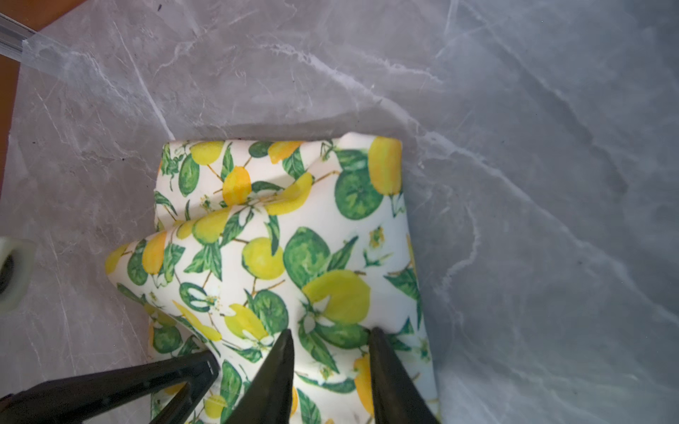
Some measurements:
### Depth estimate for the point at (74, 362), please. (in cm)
22.2 centimeters

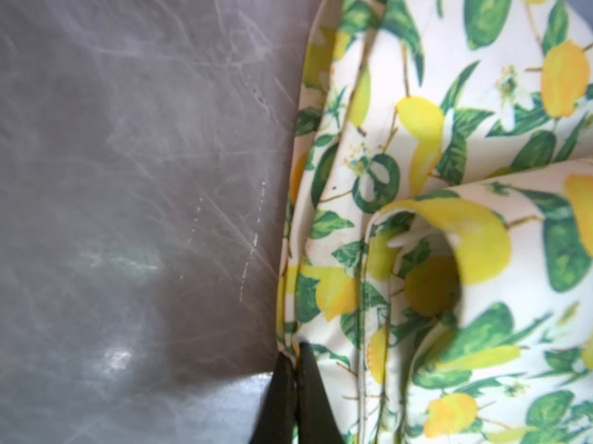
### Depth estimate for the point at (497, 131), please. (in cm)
8.8 centimeters

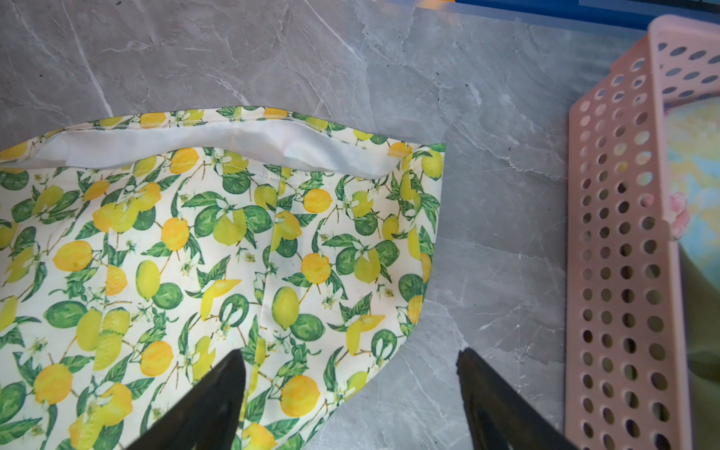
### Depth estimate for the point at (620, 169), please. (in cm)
18.9 centimeters

